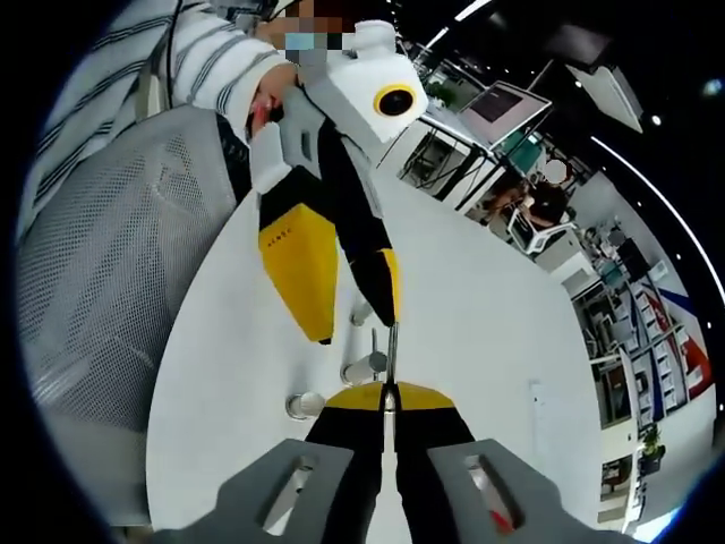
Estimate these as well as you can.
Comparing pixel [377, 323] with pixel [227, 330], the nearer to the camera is pixel [227, 330].
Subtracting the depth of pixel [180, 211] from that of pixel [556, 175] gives 140.2cm.
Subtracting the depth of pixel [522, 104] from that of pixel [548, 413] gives -9.1cm.
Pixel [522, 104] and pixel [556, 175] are 175.8cm apart.
